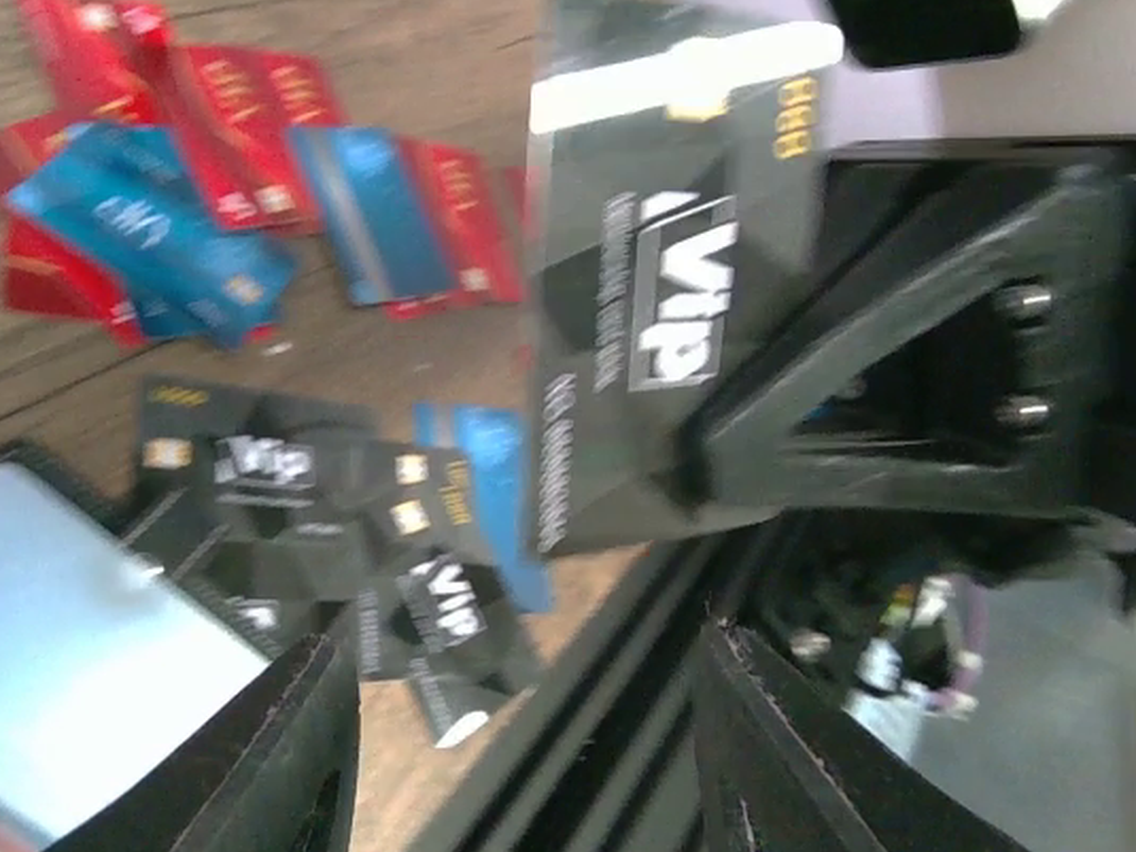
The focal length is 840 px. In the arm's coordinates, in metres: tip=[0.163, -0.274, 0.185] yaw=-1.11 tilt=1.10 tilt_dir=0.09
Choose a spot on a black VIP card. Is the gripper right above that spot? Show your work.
Black VIP card: pixel (676, 113)
Going straight down, the gripper lands at: (140, 794)
Gap right in the picture ≈ 0.011 m
Gap up in the picture ≈ 0.079 m
Picture right, in the arm's axes = (cos(yaw), sin(yaw)) = (cos(-1.11), sin(-1.11)) = (0.445, -0.896)
Picture up, in the arm's axes = (-sin(yaw), cos(yaw)) = (0.896, 0.445)
Move = gap right × picture right + gap up × picture up = 0.011 × (0.445, -0.896) + 0.079 × (0.896, 0.445) = (0.076, 0.025) m
Goal = tip + move = (0.163, -0.274) + (0.076, 0.025) = (0.239, -0.249) m
Distance to move = √(0.076² + 0.025²) = 0.080 m
Lined up (within 0.02 m)? 0.080 ≥ 0.02, so no
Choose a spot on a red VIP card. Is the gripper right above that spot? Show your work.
Red VIP card: pixel (451, 173)
Going straight down, the gripper lands at: (140, 794)
Gap right in the picture ≈ 0.082 m
Gap up in the picture ≈ 0.272 m
Picture right, in the arm's axes = (cos(yaw), sin(yaw)) = (cos(-1.11), sin(-1.11)) = (0.445, -0.896)
Picture up, in the arm's axes = (-sin(yaw), cos(yaw)) = (0.896, 0.445)
Move = gap right × picture right + gap up × picture up = 0.082 × (0.445, -0.896) + 0.272 × (0.896, 0.445) = (0.280, 0.048) m
Goal = tip + move = (0.163, -0.274) + (0.280, 0.048) = (0.443, -0.226) m
Distance to move = √(0.280² + 0.048²) = 0.284 m
Lined up (within 0.02 m)? 0.284 ≥ 0.02, so no
